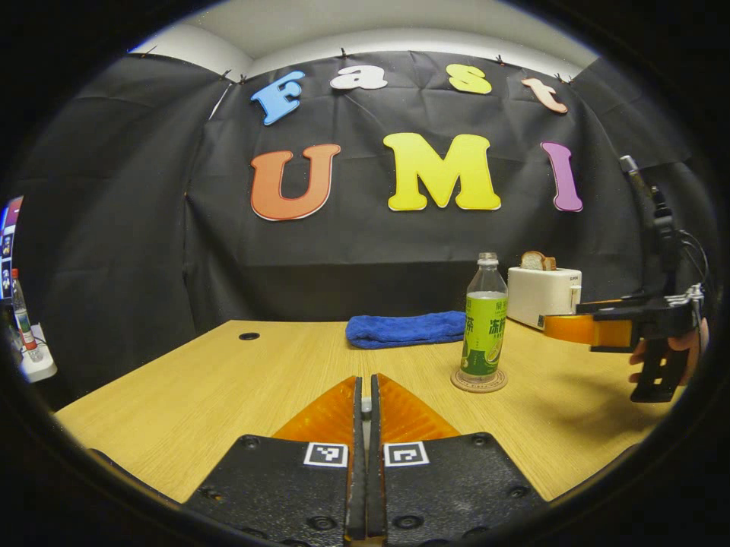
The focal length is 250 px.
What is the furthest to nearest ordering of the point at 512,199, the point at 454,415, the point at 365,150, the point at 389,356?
the point at 365,150
the point at 512,199
the point at 389,356
the point at 454,415

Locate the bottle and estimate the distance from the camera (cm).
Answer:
[484,327], 27.7 cm

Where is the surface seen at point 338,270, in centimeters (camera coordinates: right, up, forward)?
(-7.3, 0.8, 65.8)

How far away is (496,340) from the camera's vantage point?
276 millimetres

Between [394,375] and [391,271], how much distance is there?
35.7 centimetres

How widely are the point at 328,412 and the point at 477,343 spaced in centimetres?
24.9

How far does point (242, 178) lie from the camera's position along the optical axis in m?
0.692

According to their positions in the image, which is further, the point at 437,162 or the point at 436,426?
the point at 437,162

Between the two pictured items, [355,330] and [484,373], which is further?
[355,330]

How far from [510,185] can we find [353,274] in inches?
22.16

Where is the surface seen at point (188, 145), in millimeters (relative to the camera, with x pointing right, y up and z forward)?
(-668, 563, 615)

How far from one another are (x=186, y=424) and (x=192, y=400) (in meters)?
0.061

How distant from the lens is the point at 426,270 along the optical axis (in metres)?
0.638

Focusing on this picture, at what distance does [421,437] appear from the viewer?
2.97 inches

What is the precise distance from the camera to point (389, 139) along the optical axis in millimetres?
643

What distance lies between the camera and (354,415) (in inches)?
3.84

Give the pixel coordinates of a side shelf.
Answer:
(33, 369)

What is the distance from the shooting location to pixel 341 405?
0.107 metres

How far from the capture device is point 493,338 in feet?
0.902
